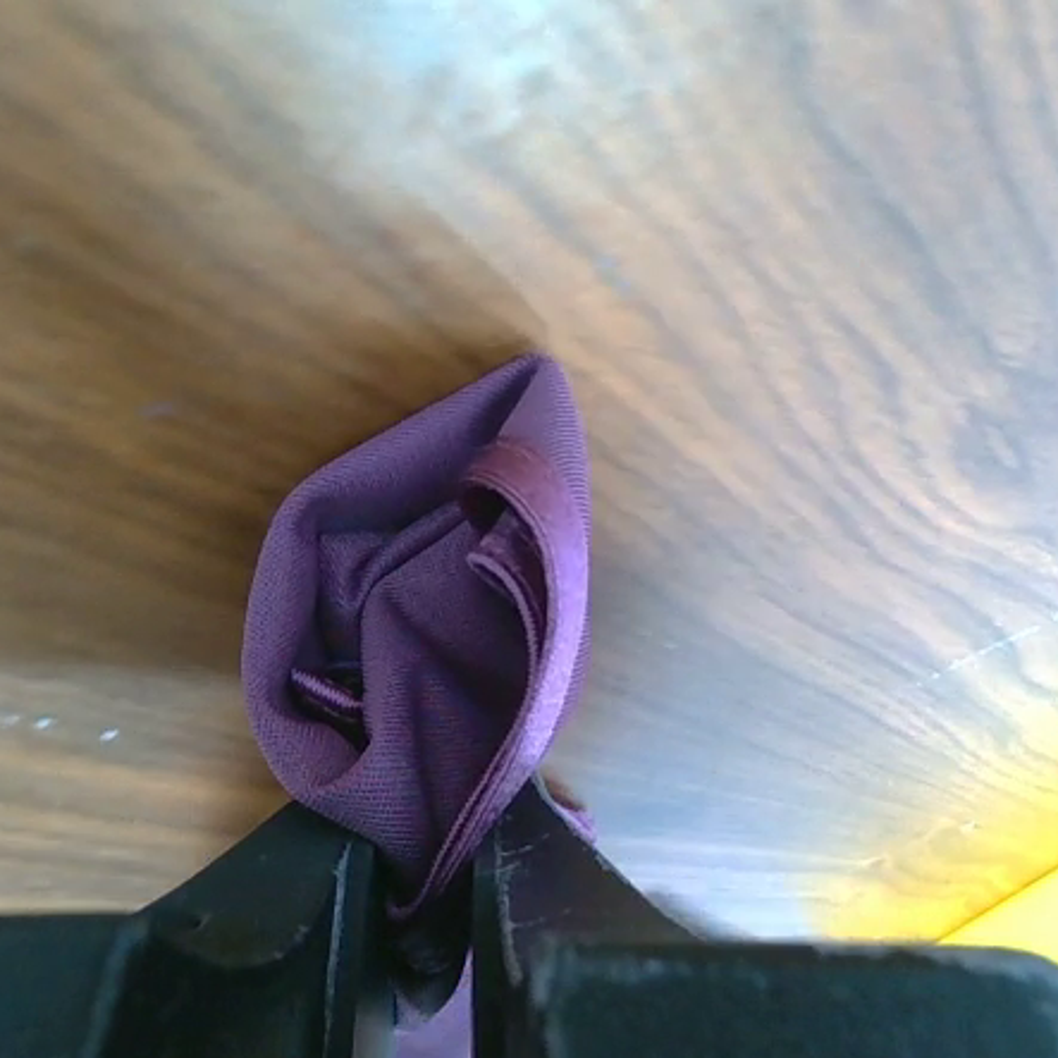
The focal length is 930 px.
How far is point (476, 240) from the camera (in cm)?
10.3
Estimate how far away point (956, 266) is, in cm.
13.6
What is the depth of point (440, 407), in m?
0.113
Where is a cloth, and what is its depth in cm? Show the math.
Position in the image: (416, 622)
Edges: (408, 935), (419, 414)
Size in the image = √((419 − 408)² + (935 − 414)²) = 521 px
Physical size ≈ 6.1 cm
Distance from the camera = focal length × physical size / size in the image = 930 × 6.1 / 521 = 10.9 cm
